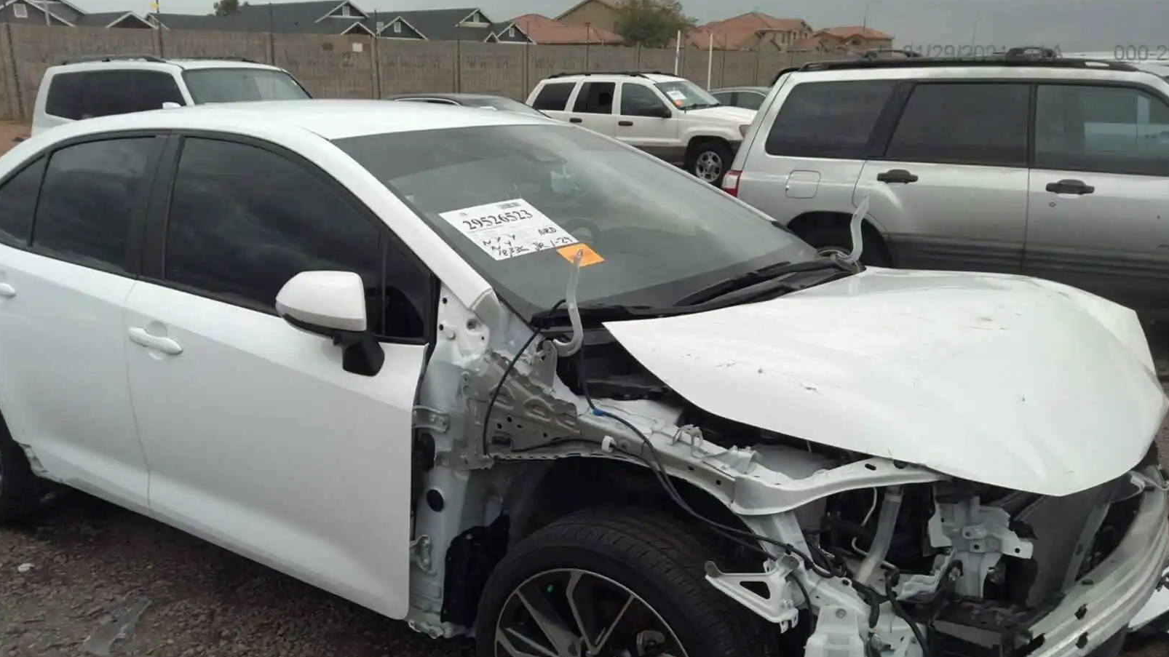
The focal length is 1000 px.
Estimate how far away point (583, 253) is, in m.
2.85
